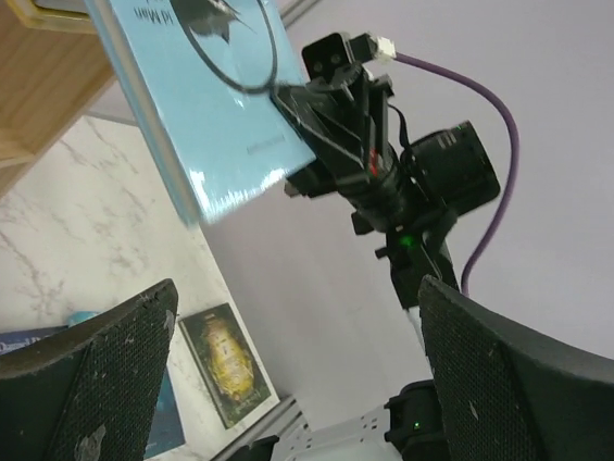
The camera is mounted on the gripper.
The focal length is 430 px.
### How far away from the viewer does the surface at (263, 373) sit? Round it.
~91 centimeters

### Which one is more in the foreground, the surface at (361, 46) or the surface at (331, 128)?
the surface at (331, 128)

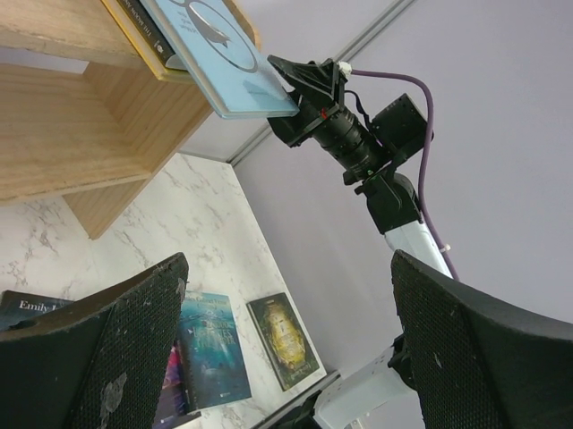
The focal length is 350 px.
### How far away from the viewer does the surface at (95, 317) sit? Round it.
~8 centimeters

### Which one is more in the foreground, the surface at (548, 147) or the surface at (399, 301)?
the surface at (399, 301)

